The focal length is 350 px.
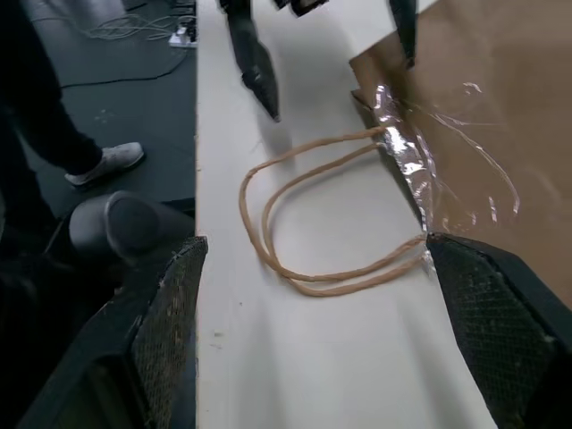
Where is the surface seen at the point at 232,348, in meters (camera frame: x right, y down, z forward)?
(-0.023, 0.062, 0.162)

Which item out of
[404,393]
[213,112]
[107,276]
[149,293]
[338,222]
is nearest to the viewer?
[149,293]

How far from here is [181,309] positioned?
0.269ft

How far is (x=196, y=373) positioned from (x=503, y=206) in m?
0.155

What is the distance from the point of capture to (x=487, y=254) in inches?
2.99

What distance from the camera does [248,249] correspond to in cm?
18.9

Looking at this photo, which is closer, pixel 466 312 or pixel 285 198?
pixel 466 312

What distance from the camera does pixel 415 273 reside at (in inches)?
6.80

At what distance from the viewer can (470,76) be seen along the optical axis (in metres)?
0.182

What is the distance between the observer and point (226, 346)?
0.532 feet

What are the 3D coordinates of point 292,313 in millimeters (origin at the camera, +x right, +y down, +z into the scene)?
(5, 47, 168)

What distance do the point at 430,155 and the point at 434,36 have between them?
0.237ft

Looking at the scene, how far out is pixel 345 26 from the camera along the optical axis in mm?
298

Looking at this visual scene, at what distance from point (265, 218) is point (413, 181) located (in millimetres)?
82

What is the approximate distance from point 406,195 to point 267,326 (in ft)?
0.346

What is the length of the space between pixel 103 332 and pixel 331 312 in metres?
0.123

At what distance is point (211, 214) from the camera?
0.204m

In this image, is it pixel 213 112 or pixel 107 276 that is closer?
pixel 213 112

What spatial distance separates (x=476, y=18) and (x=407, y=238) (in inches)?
4.97

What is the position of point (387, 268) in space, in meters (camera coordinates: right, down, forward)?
(0.053, 0.027, 0.175)

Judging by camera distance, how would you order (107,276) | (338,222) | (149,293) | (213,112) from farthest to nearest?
1. (107,276)
2. (213,112)
3. (338,222)
4. (149,293)

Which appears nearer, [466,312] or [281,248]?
[466,312]

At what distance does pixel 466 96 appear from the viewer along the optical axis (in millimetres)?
179
